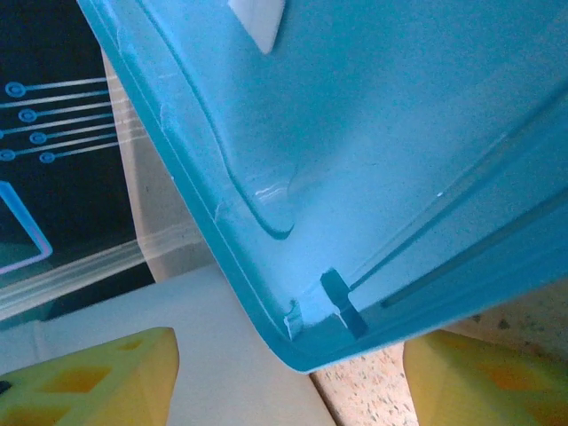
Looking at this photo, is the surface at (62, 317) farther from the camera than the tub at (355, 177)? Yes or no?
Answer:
yes
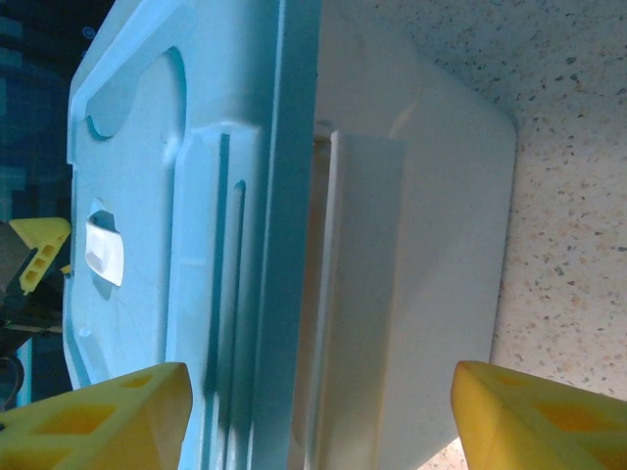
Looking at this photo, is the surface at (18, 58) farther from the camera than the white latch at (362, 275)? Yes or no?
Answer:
yes
